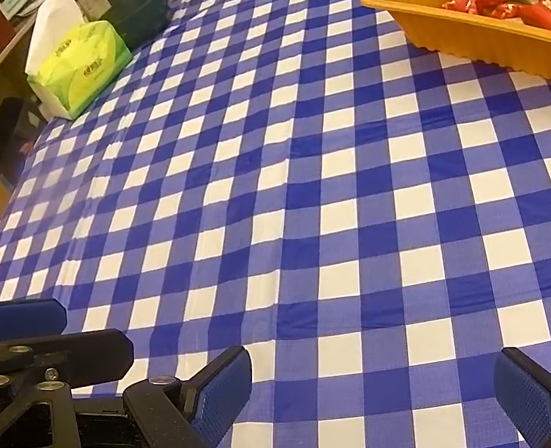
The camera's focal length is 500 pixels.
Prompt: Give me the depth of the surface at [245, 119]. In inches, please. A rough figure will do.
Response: 20

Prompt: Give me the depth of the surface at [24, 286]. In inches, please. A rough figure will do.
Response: 20

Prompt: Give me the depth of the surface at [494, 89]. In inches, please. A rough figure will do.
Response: 15

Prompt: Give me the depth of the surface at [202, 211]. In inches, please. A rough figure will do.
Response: 17

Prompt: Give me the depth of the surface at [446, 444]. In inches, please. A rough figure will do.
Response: 10

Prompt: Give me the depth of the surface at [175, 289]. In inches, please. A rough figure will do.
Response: 16

